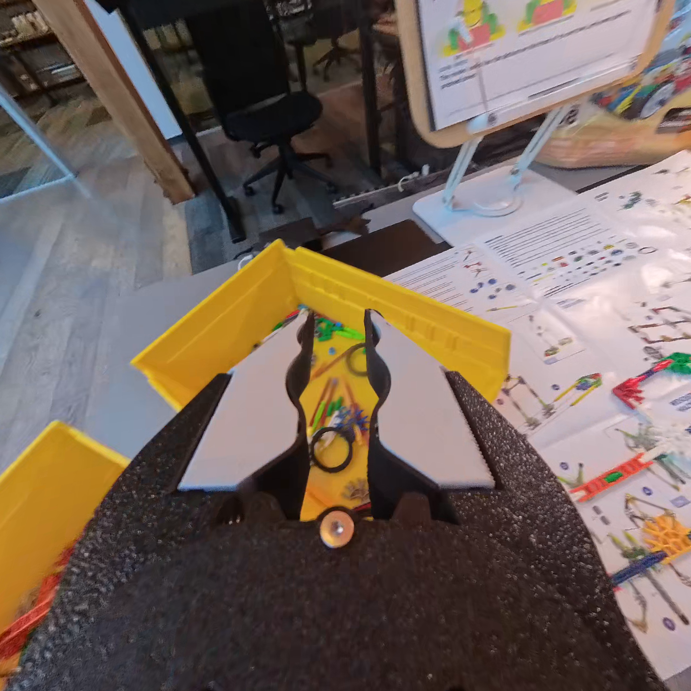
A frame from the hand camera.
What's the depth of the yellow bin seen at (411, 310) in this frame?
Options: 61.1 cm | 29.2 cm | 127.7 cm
29.2 cm

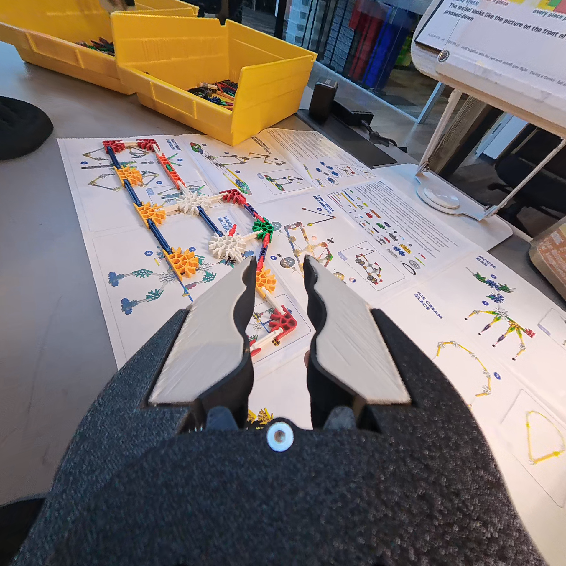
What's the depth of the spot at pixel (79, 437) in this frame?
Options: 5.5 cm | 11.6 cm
5.5 cm

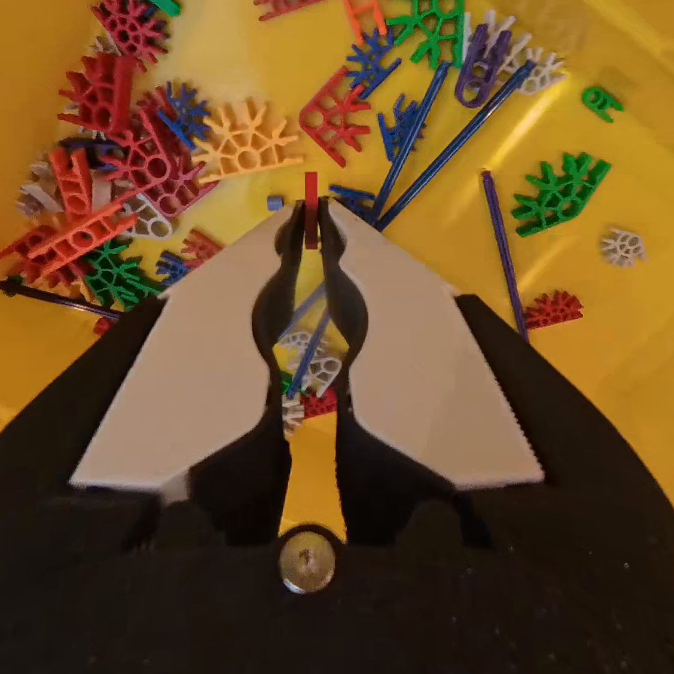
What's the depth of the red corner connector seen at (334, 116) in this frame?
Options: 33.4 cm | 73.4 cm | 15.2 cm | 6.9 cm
15.2 cm

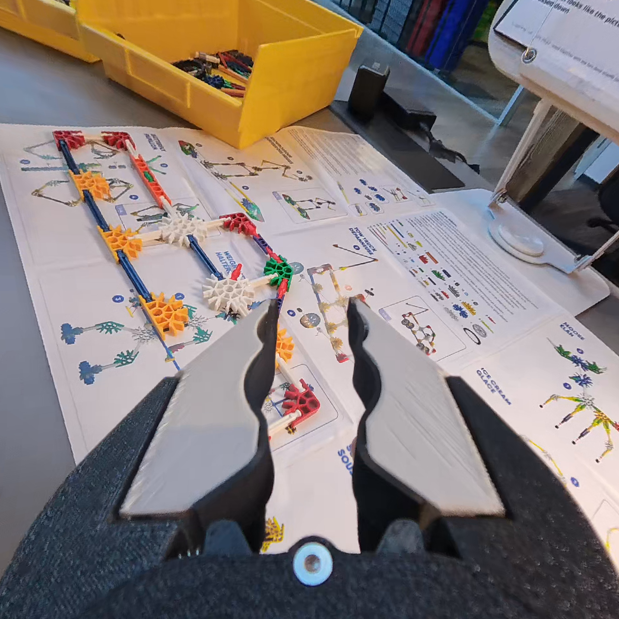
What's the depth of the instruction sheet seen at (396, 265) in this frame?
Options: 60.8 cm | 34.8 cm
34.8 cm

